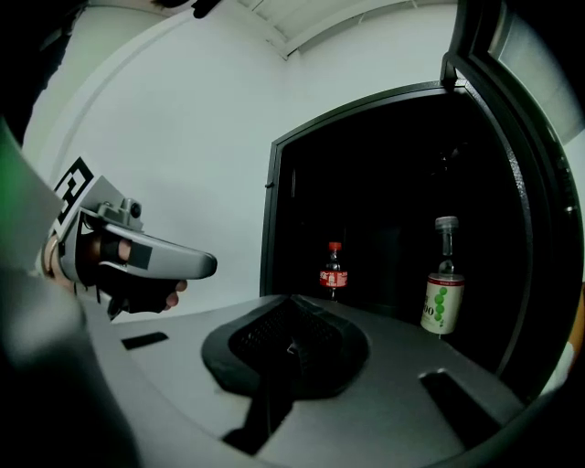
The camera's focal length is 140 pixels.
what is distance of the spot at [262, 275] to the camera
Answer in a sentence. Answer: The z-distance from the camera to the spot at [262, 275] is 24.7 cm.
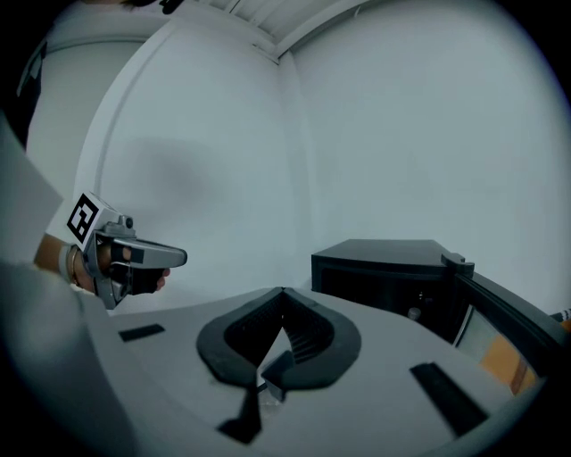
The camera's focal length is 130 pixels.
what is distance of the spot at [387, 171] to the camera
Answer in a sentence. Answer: The z-distance from the camera to the spot at [387, 171] is 47.9 cm.
